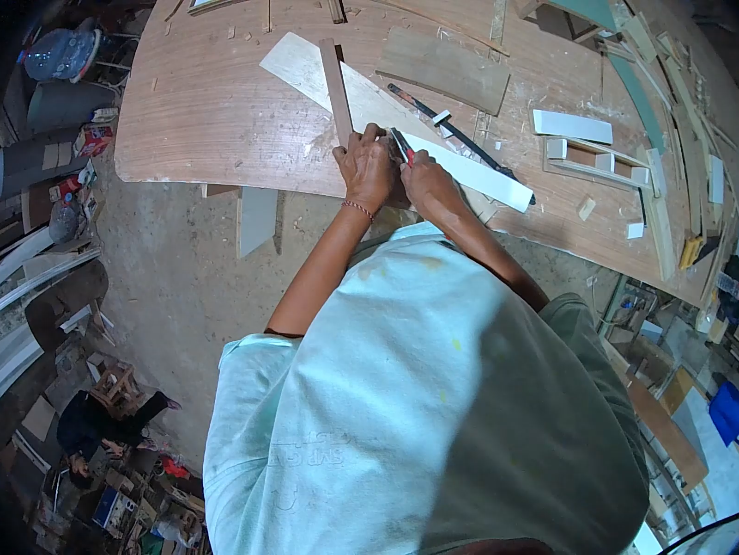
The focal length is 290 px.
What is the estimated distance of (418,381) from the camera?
7.83 inches

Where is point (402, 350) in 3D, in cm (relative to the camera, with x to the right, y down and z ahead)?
(2.6, 5.8, 22.0)

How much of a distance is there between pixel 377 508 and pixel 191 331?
70.94 inches

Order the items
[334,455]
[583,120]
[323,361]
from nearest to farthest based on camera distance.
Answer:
[334,455] → [323,361] → [583,120]

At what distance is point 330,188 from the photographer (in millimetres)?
457

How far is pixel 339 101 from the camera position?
1.248 ft

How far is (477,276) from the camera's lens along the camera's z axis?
0.268 m

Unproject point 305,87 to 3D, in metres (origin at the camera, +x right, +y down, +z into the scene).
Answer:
(-0.107, -0.308, 0.380)

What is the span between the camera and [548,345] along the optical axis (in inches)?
7.94

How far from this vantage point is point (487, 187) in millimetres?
421

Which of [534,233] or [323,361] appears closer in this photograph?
[323,361]

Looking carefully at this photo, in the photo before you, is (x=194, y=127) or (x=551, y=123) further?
(x=194, y=127)

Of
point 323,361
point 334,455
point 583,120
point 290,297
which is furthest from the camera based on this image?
point 583,120

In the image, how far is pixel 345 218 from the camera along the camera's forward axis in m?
0.341

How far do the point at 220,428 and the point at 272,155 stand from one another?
0.418 meters

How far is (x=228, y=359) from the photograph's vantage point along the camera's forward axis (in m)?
0.269

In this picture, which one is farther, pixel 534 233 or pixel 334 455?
pixel 534 233

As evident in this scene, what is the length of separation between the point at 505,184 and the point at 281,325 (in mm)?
399

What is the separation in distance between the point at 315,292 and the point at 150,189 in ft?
5.166

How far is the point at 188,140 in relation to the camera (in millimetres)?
428

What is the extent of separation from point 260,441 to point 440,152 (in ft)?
1.437

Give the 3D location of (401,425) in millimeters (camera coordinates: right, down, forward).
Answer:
(21, 102, 177)

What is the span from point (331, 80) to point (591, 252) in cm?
60.4
